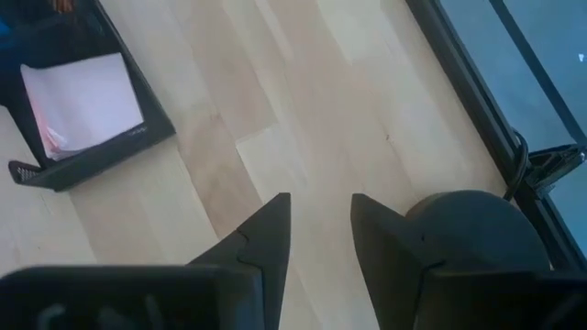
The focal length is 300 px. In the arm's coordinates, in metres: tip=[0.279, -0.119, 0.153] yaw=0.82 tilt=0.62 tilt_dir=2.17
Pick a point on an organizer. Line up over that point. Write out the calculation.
Organizer: pixel (56, 37)
Spot straight below the gripper: (278, 227)
Offset right in the picture ≈ -0.177 m
Offset up in the picture ≈ 0.138 m
Picture right, in the arm's axes = (cos(yaw), sin(yaw)) = (cos(0.82), sin(0.82)) = (0.682, 0.731)
Picture up, in the arm's axes = (-sin(yaw), cos(yaw)) = (-0.731, 0.682)
Move = offset right × picture right + offset up × picture up = -0.177 × (0.682, 0.731) + 0.138 × (-0.731, 0.682) = (-0.222, -0.035) m
Goal = tip + move = (0.279, -0.119) + (-0.222, -0.035) = (0.057, -0.154) m
Distance to move = √((-0.222)² + (-0.035)²) = 0.225 m
Lined up to begin with (within 0.02 m)? 0.225 ≥ 0.02, so no
